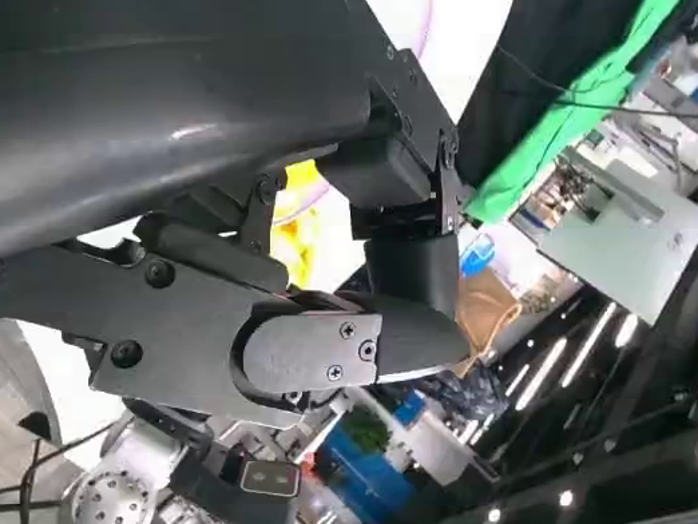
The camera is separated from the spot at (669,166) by 4.77 meters.
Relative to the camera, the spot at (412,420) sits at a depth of 5.18 meters.
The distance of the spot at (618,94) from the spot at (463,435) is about 4.57 meters.
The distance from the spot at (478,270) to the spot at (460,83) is 0.85 meters.
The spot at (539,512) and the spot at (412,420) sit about 1.61 meters from each other.
